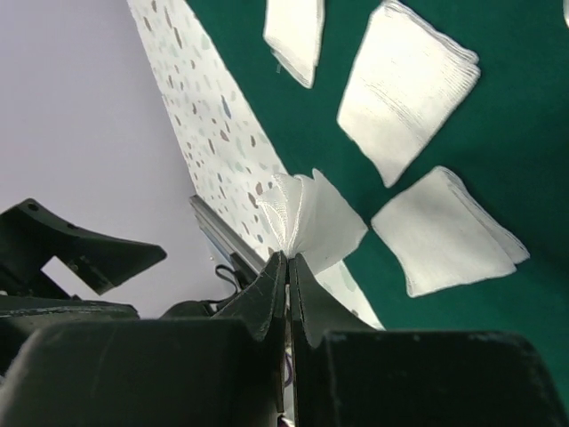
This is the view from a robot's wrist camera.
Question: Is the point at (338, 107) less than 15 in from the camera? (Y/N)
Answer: Y.

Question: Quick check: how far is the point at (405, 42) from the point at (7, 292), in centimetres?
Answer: 30.4 cm.

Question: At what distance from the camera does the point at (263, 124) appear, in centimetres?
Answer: 26.1 cm.

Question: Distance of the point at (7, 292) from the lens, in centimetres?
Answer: 25.3 cm.

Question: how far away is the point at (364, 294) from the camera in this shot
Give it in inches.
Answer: 9.6 in.

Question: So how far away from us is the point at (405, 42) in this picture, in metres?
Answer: 0.127 m.

